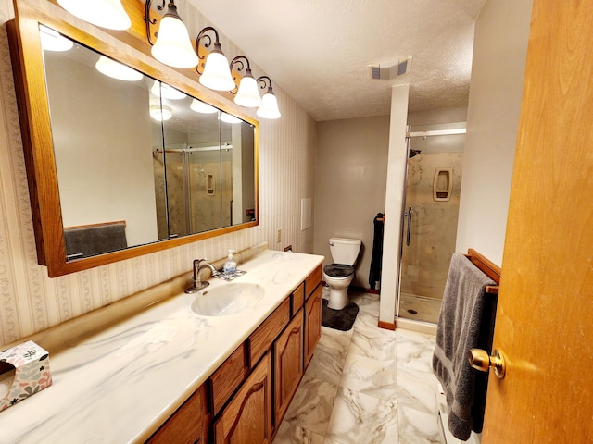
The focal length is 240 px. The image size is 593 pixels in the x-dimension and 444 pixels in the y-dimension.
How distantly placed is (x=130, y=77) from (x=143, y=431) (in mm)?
1199

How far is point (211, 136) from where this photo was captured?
1434 millimetres

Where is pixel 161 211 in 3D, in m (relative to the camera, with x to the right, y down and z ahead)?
(-0.65, -0.05, 1.14)

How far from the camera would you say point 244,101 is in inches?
54.9

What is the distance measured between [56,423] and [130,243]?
0.60 m

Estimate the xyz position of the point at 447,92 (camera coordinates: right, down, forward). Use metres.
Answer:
(1.43, -1.23, 2.23)

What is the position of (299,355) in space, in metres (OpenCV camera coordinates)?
(0.02, 0.88, 1.54)

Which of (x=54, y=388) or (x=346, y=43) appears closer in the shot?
(x=54, y=388)

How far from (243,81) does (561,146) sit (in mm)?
1406

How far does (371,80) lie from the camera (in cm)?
201

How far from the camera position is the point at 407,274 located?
2.91 meters

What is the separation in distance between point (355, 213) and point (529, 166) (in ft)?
8.65

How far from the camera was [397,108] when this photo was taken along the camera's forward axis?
214cm

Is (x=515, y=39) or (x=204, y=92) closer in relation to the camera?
(x=515, y=39)

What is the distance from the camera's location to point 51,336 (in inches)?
30.4

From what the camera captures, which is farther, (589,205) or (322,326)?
(322,326)

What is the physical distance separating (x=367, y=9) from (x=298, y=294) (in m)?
1.63

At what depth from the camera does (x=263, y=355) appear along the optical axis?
1.07 meters

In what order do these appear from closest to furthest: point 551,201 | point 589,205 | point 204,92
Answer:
point 589,205, point 551,201, point 204,92

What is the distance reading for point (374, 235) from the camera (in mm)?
2859

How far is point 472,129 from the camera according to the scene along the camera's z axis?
130cm

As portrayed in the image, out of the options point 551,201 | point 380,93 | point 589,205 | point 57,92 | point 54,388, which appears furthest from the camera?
point 380,93

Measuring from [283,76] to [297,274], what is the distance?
1632 mm
